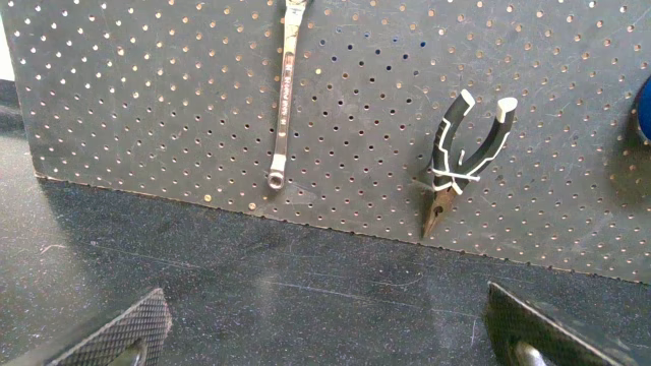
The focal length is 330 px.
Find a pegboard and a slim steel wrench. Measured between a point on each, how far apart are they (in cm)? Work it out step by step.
Pegboard: at (148, 75), depth ~ 32.6 cm
Slim steel wrench: at (283, 118), depth ~ 32.9 cm
Difference in the image plane ~ 14.1 cm
Depth difference = 32.9 - 32.6 = 0.3 cm
Distance = sqrt(difference in the image plane**2 + depth difference**2) = sqrt(14.1**2 + 0.3**2) = 14.1 cm
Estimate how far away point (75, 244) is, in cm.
30.0
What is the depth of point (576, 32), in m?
0.280
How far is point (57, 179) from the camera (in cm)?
38.2
